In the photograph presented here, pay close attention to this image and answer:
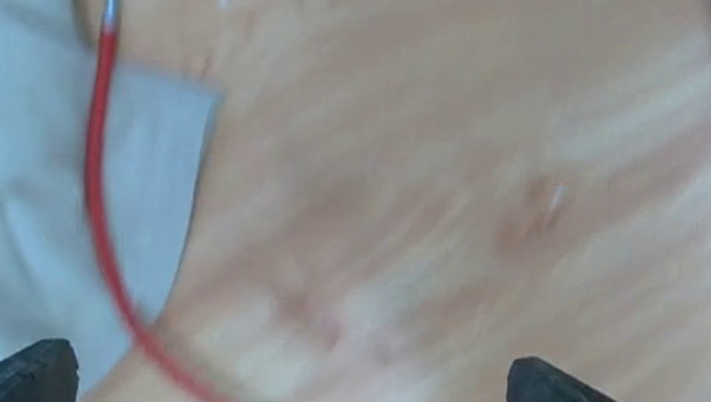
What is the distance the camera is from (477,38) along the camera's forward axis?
0.867 feet

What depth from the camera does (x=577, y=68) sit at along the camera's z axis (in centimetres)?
26.0

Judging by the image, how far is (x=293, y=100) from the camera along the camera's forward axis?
27.7 cm

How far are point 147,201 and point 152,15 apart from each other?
2.67 inches

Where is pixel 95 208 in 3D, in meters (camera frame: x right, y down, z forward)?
(-0.098, 0.003, 0.283)

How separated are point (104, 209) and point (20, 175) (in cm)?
3.7

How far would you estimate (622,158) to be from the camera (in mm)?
259

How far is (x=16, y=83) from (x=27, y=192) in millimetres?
37

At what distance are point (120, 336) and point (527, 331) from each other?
15.2cm

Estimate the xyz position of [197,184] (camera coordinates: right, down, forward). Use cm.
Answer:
(-5.9, -0.6, 28.4)

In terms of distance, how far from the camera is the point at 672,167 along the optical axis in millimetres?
257

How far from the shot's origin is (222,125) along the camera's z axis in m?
0.282

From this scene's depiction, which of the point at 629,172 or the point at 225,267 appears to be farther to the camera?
the point at 225,267

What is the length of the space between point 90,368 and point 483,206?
161 millimetres

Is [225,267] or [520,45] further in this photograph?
[225,267]

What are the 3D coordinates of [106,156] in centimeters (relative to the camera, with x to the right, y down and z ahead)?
(-9.4, -1.7, 28.5)

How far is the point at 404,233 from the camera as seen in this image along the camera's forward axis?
274mm

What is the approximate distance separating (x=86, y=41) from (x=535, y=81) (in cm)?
15.9

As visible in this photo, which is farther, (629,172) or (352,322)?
(352,322)

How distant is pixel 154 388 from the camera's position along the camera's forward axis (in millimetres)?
296

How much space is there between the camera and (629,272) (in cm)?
26.2
